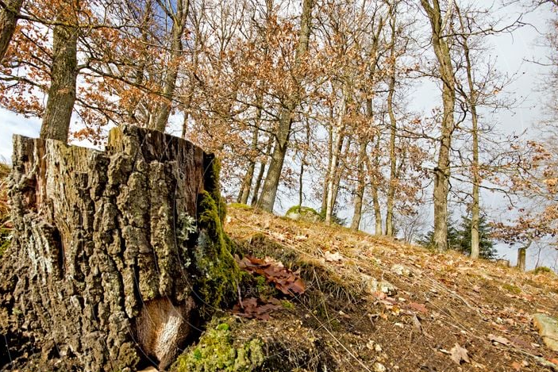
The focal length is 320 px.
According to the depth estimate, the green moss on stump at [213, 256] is 62.5 cm from the camera.
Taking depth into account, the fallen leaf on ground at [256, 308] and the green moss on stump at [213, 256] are 13.3 cm apart.
